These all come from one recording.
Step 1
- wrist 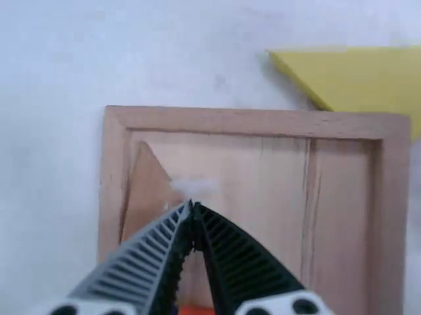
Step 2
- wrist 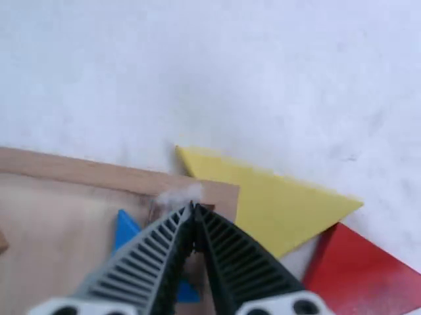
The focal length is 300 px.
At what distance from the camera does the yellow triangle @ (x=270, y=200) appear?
Around 0.15 m.

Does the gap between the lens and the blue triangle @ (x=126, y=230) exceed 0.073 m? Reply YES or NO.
YES.

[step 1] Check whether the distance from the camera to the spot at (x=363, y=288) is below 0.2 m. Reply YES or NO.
YES.

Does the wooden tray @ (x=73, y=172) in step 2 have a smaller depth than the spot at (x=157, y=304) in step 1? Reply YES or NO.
NO.

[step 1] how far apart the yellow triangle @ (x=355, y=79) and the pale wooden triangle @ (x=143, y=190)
Around 0.11 m.

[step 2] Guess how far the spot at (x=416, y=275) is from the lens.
Around 0.15 m.

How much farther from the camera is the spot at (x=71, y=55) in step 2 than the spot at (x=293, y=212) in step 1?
0.03 m.

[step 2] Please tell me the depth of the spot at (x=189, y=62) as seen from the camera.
Around 0.18 m.

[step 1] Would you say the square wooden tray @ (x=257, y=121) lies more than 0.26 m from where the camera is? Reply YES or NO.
NO.

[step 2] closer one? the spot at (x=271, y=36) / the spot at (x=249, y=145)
The spot at (x=249, y=145).

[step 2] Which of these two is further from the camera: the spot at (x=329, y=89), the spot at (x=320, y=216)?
The spot at (x=329, y=89).

